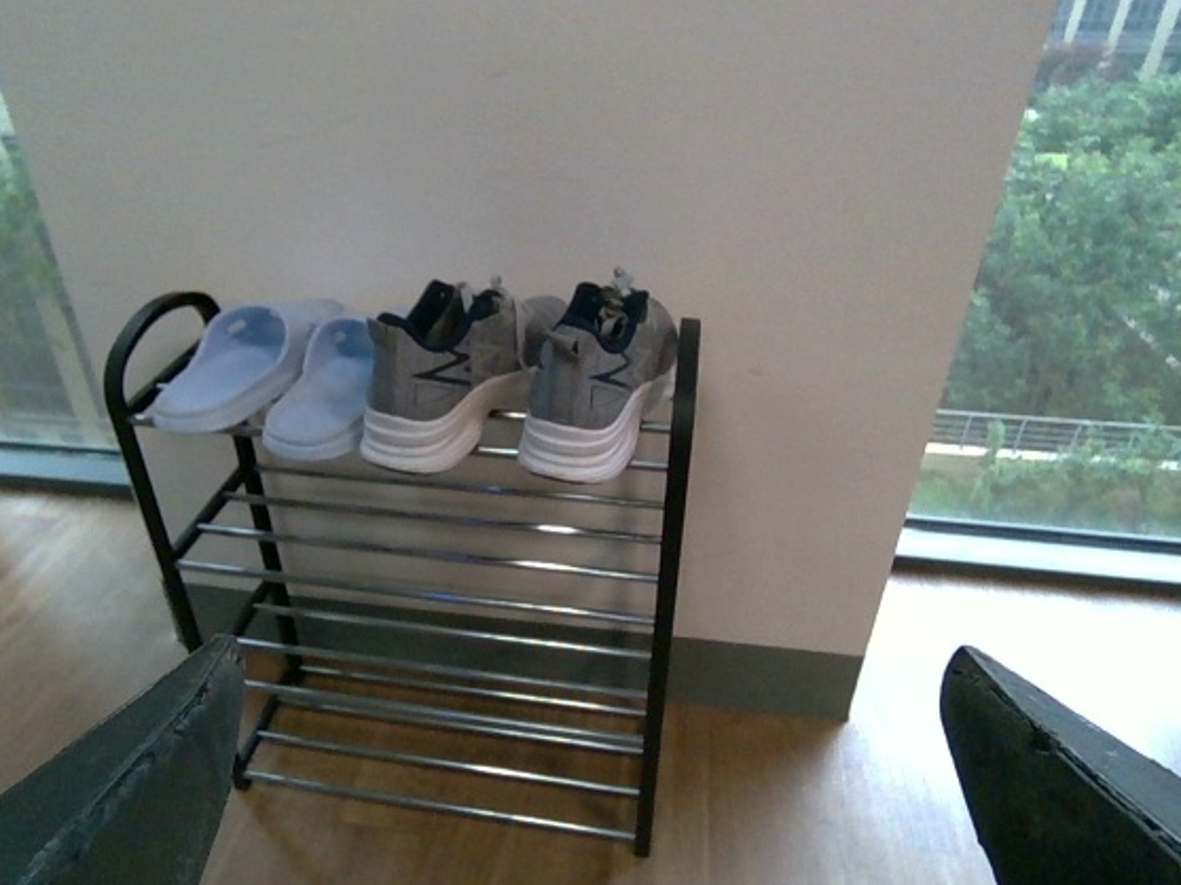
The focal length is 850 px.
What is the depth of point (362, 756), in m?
1.039
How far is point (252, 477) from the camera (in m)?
0.954
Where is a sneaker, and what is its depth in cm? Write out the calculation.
Location: (606, 363)
Edges: (569, 479), (632, 290)
Size in the image = √((632 - 569)² + (479 - 290)²) = 199 px
Actual size ≈ 14.5 cm
Distance from the camera = focal length × actual size / size in the image = 850 × 14.5 / 199 = 61.9 cm
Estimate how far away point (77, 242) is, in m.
0.824
